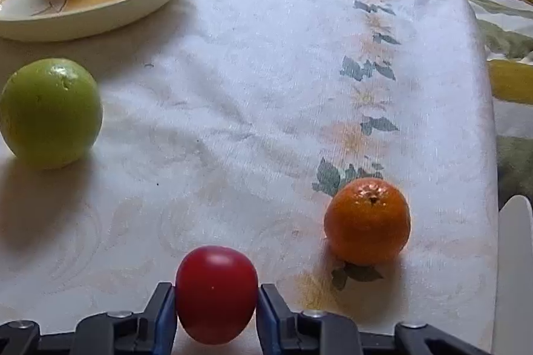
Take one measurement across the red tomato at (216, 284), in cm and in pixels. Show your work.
Real size ~ 3.1 cm
Opposite edges: (216, 245), (216, 345)
Size in the image = 345 - 245 = 100 px
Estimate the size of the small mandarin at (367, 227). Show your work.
Real size ~ 3.6 cm
Opposite edges: (367, 177), (367, 267)
Size in the image = 267 - 177 = 90 px
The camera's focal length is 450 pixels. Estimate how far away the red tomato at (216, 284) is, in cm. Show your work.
Distance = focal length * real size / size in the image = 450 * 3.1 / 100 = 13.9 cm
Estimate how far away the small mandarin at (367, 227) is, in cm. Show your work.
Distance = focal length * real size / size in the image = 450 * 3.6 / 90 = 18.0 cm
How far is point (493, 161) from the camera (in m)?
0.206
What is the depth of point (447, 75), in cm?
26.1
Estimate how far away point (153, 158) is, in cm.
22.4
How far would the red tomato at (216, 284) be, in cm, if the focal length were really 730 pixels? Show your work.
Distance = focal length * real size / size in the image = 730 * 3.1 / 100 = 22.6 cm
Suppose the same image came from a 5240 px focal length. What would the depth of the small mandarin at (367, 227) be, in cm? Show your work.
Distance = focal length * real size / size in the image = 5240 * 3.6 / 90 = 209.6 cm
